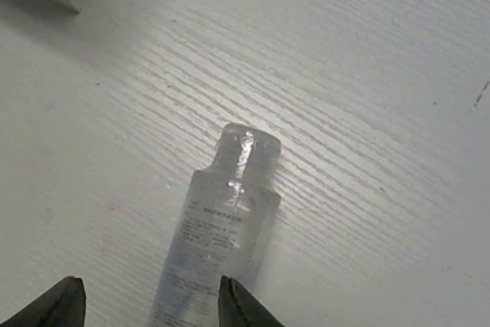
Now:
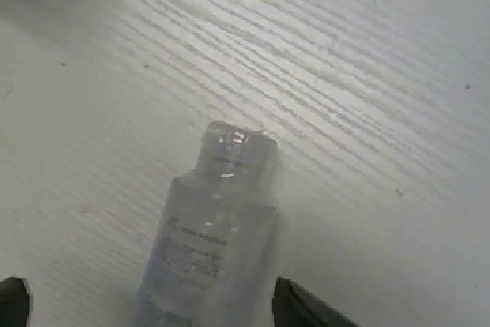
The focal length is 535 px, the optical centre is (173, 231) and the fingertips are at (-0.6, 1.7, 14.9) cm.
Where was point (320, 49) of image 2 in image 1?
[314, 73]
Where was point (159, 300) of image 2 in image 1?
[182, 271]
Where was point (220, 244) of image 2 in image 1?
[236, 220]
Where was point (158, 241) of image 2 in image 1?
[181, 223]
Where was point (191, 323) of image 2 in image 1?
[210, 290]
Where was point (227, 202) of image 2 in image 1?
[242, 187]
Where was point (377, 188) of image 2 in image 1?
[364, 186]
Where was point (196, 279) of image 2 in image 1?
[215, 251]
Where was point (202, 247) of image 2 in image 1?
[220, 223]
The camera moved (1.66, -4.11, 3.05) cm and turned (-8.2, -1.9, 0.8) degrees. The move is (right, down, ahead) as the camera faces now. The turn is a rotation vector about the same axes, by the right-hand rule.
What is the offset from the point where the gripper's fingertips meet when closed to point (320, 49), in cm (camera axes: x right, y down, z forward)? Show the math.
Match in image 1: (314, 73)
Lens distortion: small
Without the rotation = (314, 73) rotated by (8.2, 1.9, -0.8) degrees = (339, -19)
Shift in y = -19 - 49 = -68 px
Pixels from centre = -19 - 231 = -250 px
Depth = (focal length * move down - pixels from centre * move ahead) / shift = (535 * (-4.11) - (-250) * 3.05) / (-68) = (-2198.85 - (-762.5)) / (-68) = -1436.35 / (-68) = 21.1 cm
Right of the camera = (x - centre x) * depth / focal length = (320 - 173) * 21.1 / 535 = 5.8 cm
Down from the camera = (y - centre y) * depth / focal length = (49 - 231) * 21.1 / 535 = -7.2 cm
From the fingertips = (right, down, depth) - fingertips = (5.8, -7.2, 21.1) - (-0.6, 1.7, 14.9) = (6.4, -8.9, 6.2) cm
Would closing now pinch that exact spot? no
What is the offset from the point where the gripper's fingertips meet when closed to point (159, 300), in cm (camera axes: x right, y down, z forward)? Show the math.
Match in image 1: (182, 271)
Lens distortion: small
Without the rotation = (182, 271) rotated by (8.2, 1.9, -0.8) degrees = (200, 194)
Shift in y = 194 - 300 = -106 px
Pixels from centre = 194 - 231 = -37 px
Depth = (focal length * move down - pixels from centre * move ahead) / shift = (535 * (-4.11) - (-37) * 3.05) / (-106) = (-2198.85 - (-112.85)) / (-106) = -2086 / (-106) = 19.7 cm
Right of the camera = (x - centre x) * depth / focal length = (159 - 173) * 19.7 / 535 = -0.5 cm
Down from the camera = (y - centre y) * depth / focal length = (300 - 231) * 19.7 / 535 = 2.5 cm
From the fingertips = (right, down, depth) - fingertips = (-0.5, 2.5, 19.7) - (-0.6, 1.7, 14.9) = (0.1, 0.8, 4.8) cm
Would closing now pinch that exact spot? no
